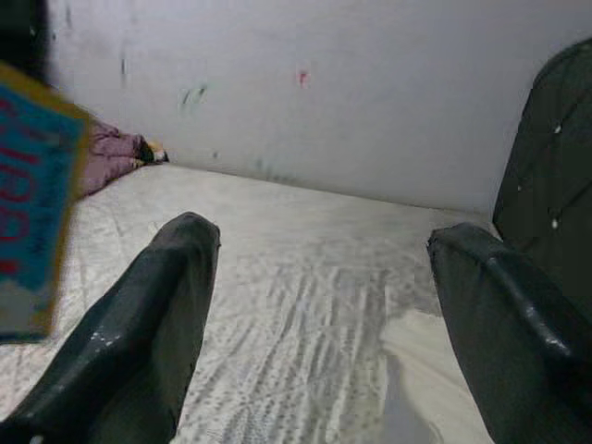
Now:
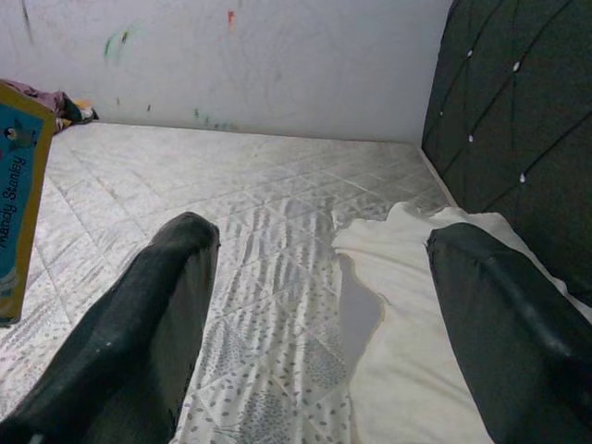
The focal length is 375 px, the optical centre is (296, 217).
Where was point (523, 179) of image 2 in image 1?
out of view
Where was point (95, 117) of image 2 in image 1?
[166, 160]
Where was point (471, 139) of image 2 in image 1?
[555, 224]
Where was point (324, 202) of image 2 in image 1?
[377, 274]
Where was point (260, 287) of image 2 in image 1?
[294, 371]
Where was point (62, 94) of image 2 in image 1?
[140, 137]
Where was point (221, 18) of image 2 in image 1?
[293, 78]
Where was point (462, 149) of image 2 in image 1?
[544, 234]
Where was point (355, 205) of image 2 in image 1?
[412, 283]
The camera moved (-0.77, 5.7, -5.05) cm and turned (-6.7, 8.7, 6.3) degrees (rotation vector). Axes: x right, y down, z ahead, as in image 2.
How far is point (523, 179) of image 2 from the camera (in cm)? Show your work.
In image 1: out of view, so can't triangulate
Estimated depth: about 68.3 cm
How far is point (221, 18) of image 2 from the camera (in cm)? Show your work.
In image 1: (293, 78)
Lens distortion: small
With the camera's turn undone = (293, 78) rotated by (6.7, -8.7, -6.3) degrees = (215, 27)
Shift in y = 27 - 18 = 9 px, too small to triangulate
Estimated depth: about 126.3 cm
